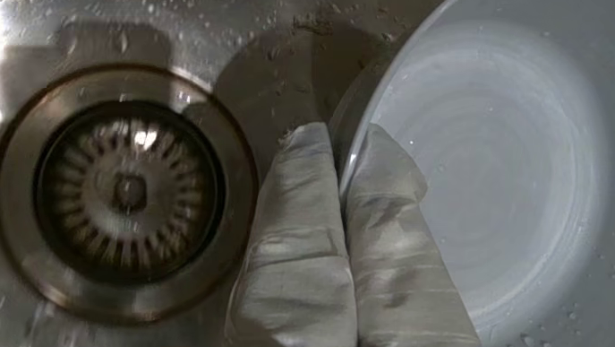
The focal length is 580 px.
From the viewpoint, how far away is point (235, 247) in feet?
0.96

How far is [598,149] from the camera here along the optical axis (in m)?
0.20

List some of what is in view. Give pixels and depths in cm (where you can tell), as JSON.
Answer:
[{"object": "round drain strainer", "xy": [123, 191]}, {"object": "small pale blue-white bowl", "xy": [580, 199], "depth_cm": 20.1}]

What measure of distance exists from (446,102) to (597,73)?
4.7 centimetres

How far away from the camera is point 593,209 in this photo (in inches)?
7.89

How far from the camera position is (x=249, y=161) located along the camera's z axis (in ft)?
0.99

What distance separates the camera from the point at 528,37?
17.9cm

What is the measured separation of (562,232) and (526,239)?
0.042ft

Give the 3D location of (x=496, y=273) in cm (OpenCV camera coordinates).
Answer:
(6.5, 3.4, 20.0)

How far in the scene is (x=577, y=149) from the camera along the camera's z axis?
196mm

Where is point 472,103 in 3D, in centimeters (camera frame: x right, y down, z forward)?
(5.2, -2.2, 18.6)

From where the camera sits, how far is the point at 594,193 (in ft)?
0.66

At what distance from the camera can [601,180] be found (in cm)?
19.8
